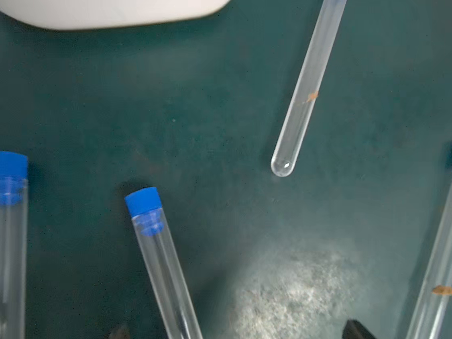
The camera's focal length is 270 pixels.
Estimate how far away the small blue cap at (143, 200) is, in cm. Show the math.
Real span ≈ 1.5 cm
Opposite edges: (127, 206), (159, 196)
Span in pixels = √((159 - 127)² + (206 - 196)²) = 34 px
Depth = focal length × real span / span in pixels = 270 × 1.5 / 34 = 11.9 cm
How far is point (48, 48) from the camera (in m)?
0.14
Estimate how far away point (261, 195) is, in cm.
15.8
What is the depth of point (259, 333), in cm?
14.6
